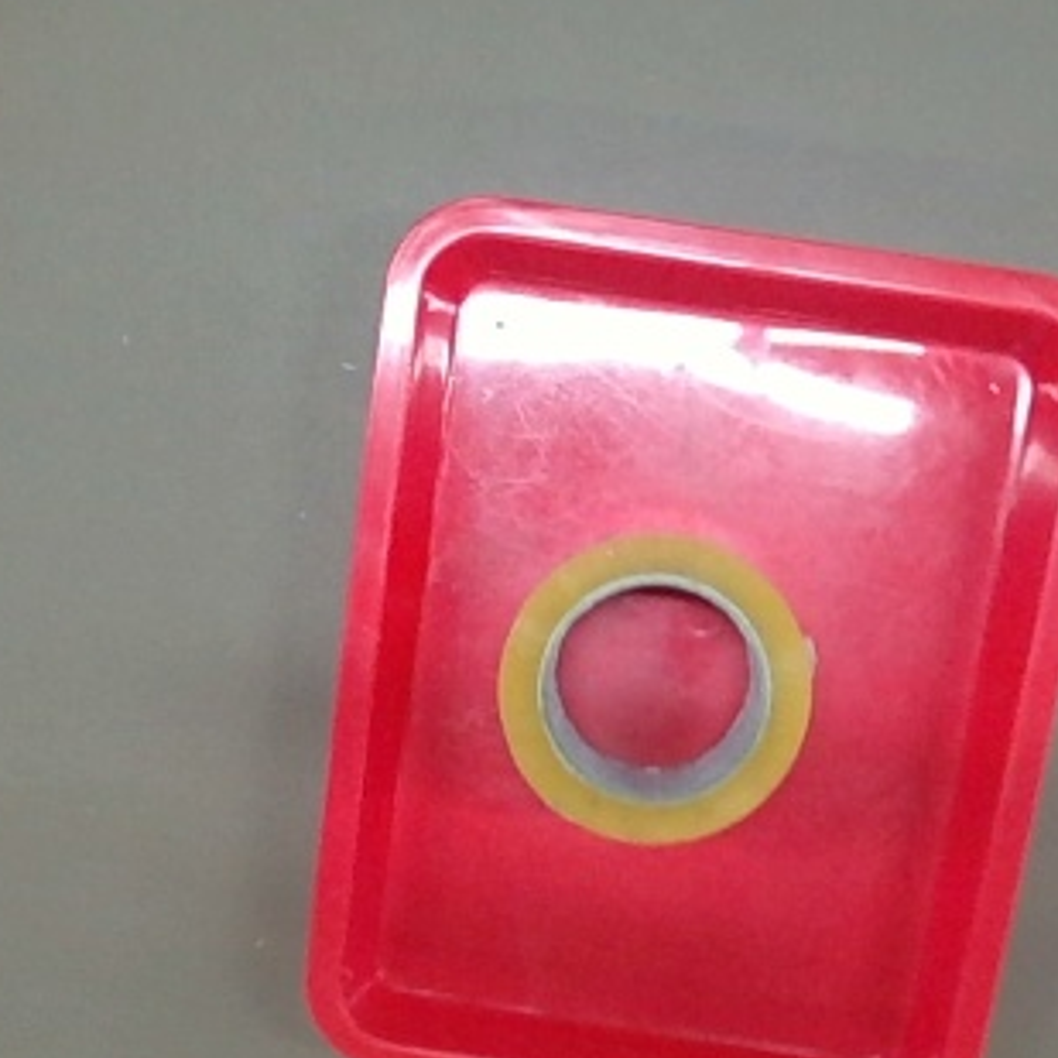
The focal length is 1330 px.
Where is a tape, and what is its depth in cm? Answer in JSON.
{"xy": [631, 802], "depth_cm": 50.5}
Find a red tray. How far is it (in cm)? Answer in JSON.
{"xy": [874, 429], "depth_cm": 49.8}
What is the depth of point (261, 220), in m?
0.498
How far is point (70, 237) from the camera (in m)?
0.503
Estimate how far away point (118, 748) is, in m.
0.537
